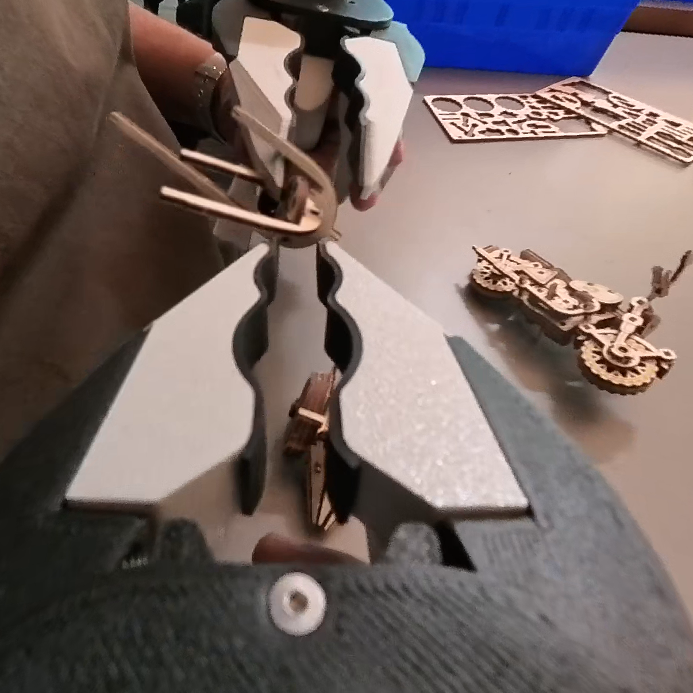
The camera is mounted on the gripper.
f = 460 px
[request] how far between the built wooden motorcycle located at (578, 311) and the spot at (569, 316)
[reply] approx 0.2 inches
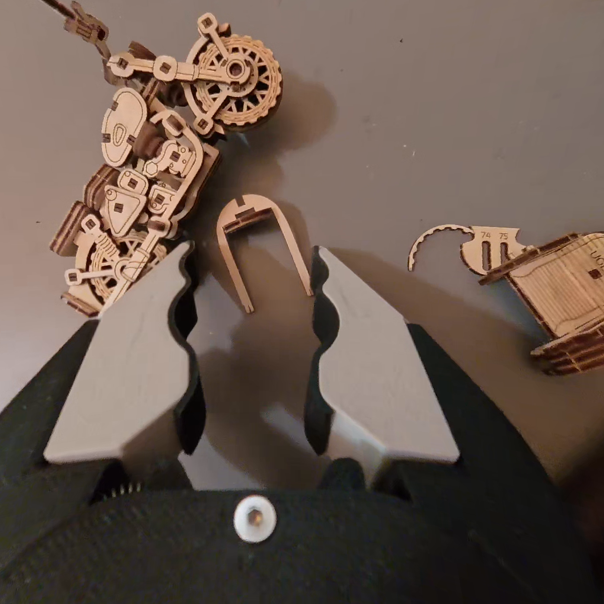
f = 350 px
[request] how far between the partly built wooden motorcycle model located at (156, 164) and the ribbed wooden seat-like sub-assembly located at (586, 284)
[reply] approx 6.5 inches
